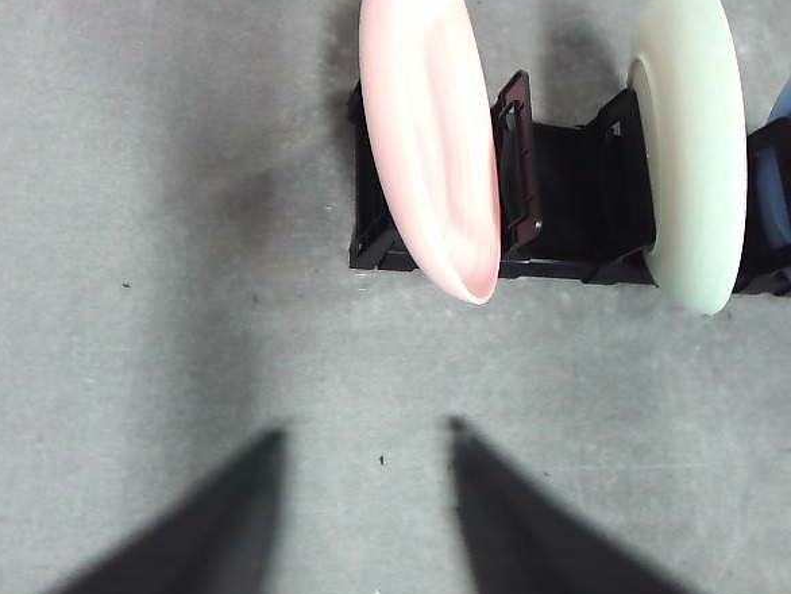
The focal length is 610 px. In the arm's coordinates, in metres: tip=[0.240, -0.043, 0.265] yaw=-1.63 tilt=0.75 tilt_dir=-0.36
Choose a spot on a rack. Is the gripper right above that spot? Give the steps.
Rack: pixel (562, 203)
Going straight down, the gripper lands at: (256, 488)
Error right in the image ≈ 0.206 m
Error up in the image ≈ 0.198 m
Image right, in the arm's axes = (cos(yaw), sin(yaw)) = (cos(-1.63), sin(-1.63)) = (-0.059, -0.998)
Image up, in the arm's axes = (-sin(yaw), cos(yaw)) = (0.998, -0.059)
Move = error right × image right + error up × image up = 0.206 × (-0.059, -0.998) + 0.198 × (0.998, -0.059) = (0.185, -0.217) m
Goal = tip + move = (0.240, -0.043) + (0.185, -0.217) = (0.425, -0.260) m
Distance to move = √(0.185² + (-0.217)²) = 0.285 m
Lined up (within 0.02 m)? 0.285 ≥ 0.02, so no
